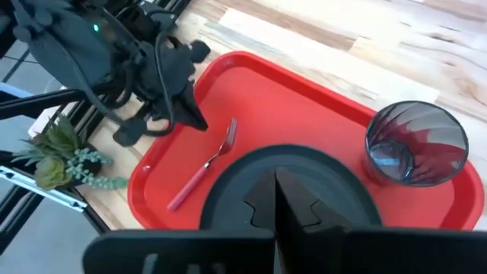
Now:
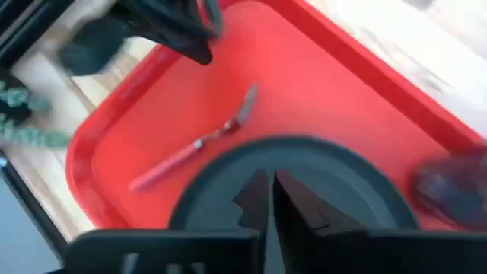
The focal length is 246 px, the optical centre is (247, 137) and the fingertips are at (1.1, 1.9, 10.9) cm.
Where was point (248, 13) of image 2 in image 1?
[230, 77]
